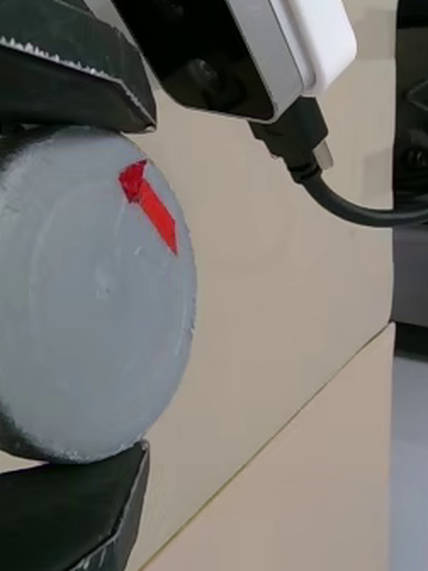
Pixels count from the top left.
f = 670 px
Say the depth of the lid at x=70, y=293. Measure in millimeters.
approximately 85 millimetres
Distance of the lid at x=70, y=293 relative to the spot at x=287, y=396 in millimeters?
approximately 466 millimetres
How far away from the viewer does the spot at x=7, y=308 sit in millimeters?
approximately 77 millimetres
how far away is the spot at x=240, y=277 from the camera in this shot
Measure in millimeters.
approximately 439 millimetres
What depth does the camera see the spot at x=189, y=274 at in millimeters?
approximately 106 millimetres
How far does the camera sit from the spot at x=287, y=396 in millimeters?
approximately 536 millimetres
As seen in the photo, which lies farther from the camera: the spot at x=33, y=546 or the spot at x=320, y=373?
the spot at x=320, y=373
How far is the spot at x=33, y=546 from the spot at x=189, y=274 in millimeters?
approximately 47 millimetres
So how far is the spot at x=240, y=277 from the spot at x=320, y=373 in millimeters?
approximately 186 millimetres
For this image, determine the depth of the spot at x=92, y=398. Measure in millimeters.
approximately 89 millimetres
